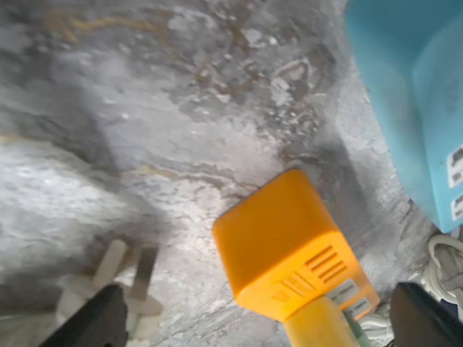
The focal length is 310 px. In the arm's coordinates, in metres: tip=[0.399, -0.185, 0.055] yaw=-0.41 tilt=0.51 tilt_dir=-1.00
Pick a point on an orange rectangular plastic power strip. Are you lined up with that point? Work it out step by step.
Orange rectangular plastic power strip: at (272, 234)
Spot straight below the gripper: (216, 192)
Error right in the image ≈ 0.016 m
Error up in the image ≈ -0.012 m
Image right, in the arm's axes = (cos(yaw), sin(yaw)) = (cos(-0.41), sin(-0.41)) = (0.917, -0.399)
Image up, in the arm's axes = (-sin(yaw), cos(yaw)) = (0.399, 0.917)
Move = error right × image right + error up × image up = 0.016 × (0.917, -0.399) + (-0.012) × (0.399, 0.917) = (0.010, -0.017) m
Goal = tip + move = (0.399, -0.185) + (0.010, -0.017) = (0.409, -0.202) m
Distance to move = √(0.010² + (-0.017)²) = 0.01972 m
Lined up (within 0.02 m)? 0.01972 < 0.02, so yes
